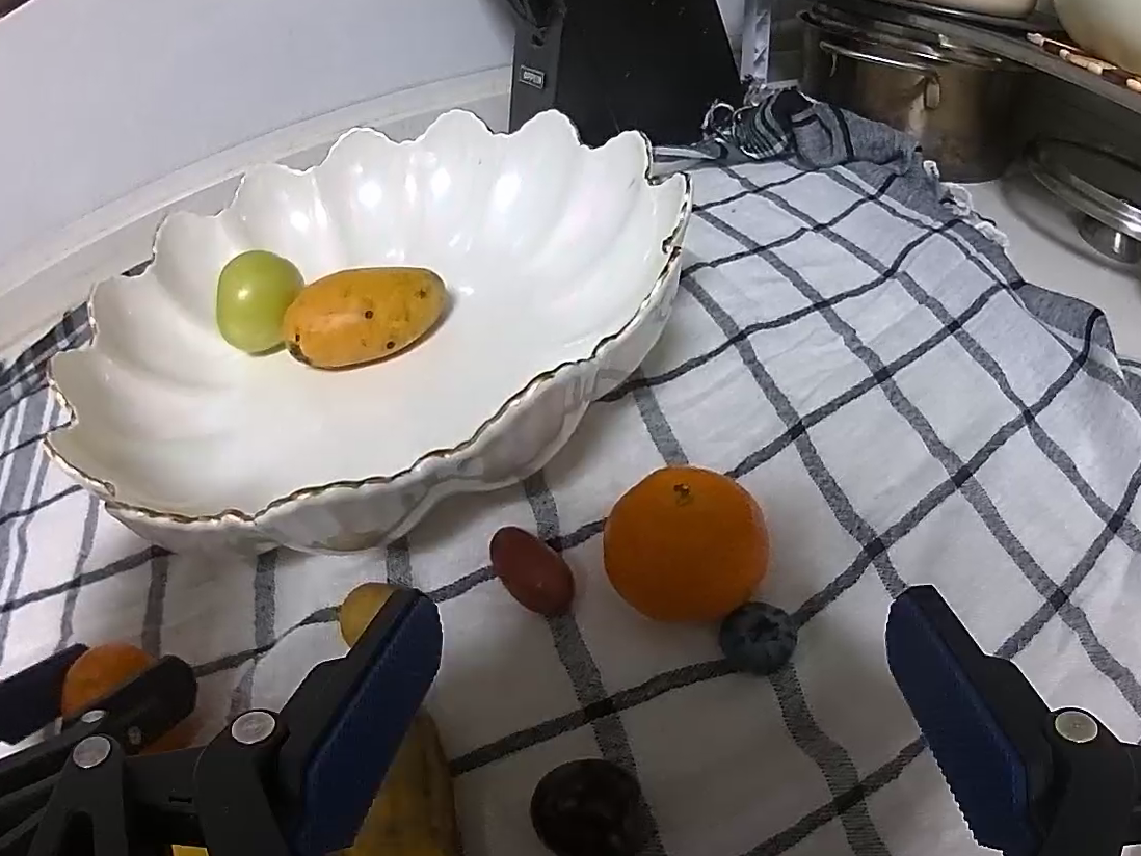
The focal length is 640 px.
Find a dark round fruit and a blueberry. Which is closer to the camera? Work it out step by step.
Dark round fruit: pixel (586, 811), depth ≈ 12.8 cm
Blueberry: pixel (758, 637), depth ≈ 16.9 cm
Compare the depths: 12.8 < 16.9
Answer: dark round fruit
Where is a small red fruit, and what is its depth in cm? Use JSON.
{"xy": [532, 569], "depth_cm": 18.2}
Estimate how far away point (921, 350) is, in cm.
27.6
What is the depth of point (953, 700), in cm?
8.0
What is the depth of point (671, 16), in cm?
37.1
